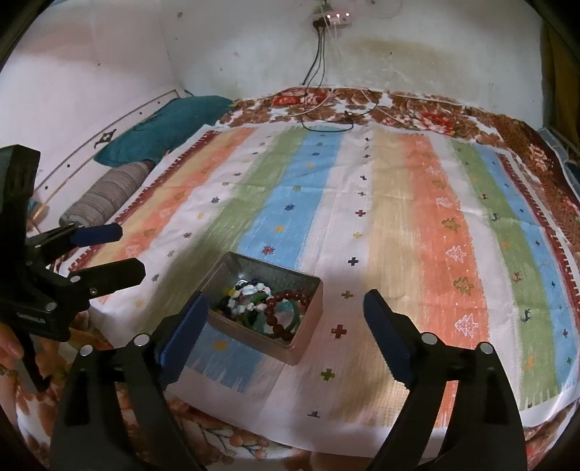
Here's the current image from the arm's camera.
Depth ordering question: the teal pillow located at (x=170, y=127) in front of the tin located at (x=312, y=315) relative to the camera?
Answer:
No.
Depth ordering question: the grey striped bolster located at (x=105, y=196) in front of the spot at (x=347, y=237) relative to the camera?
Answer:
No.
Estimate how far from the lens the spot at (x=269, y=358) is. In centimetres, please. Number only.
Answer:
24.5
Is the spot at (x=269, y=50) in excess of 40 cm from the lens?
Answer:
Yes.
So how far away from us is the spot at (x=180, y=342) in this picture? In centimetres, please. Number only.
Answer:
7.9
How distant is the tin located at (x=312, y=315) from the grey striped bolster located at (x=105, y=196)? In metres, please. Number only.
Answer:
0.759
